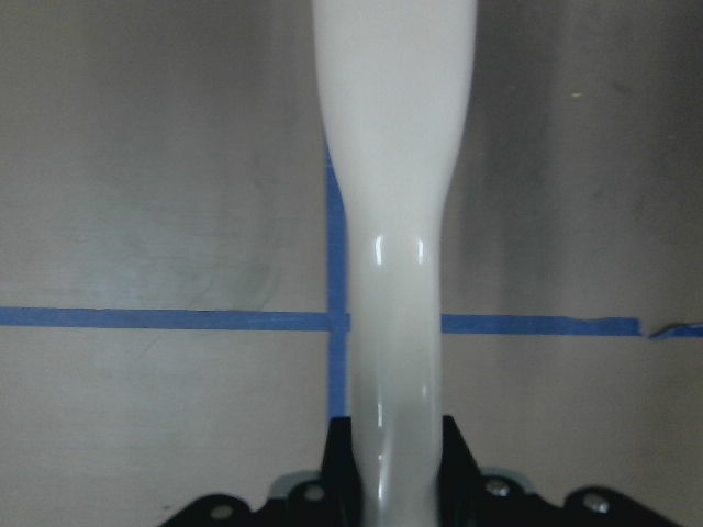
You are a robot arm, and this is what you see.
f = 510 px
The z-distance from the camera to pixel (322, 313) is 253 mm.
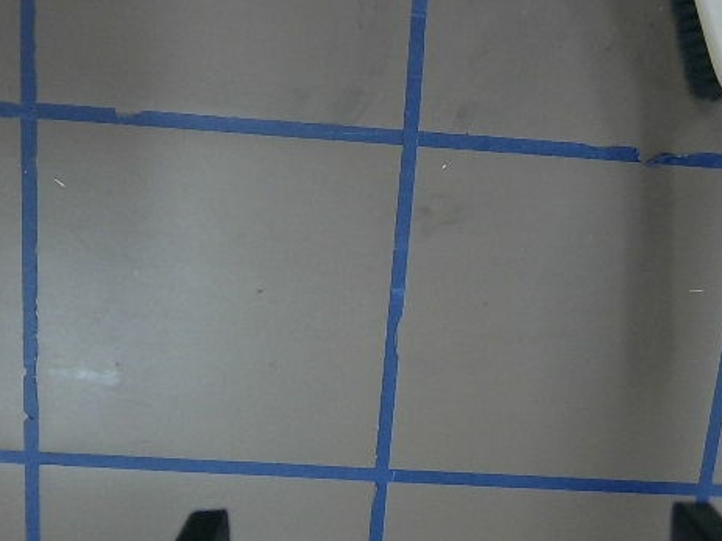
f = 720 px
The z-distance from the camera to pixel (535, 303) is 494 mm.
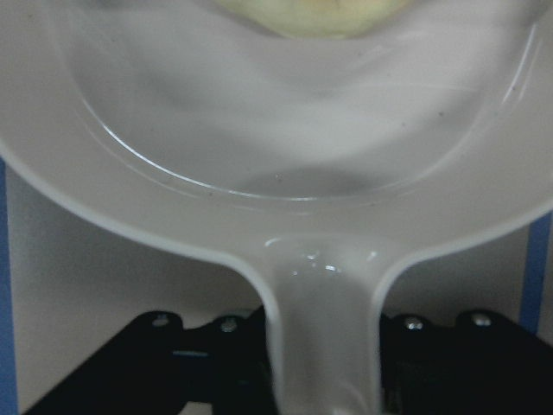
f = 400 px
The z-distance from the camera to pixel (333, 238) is 132 mm.
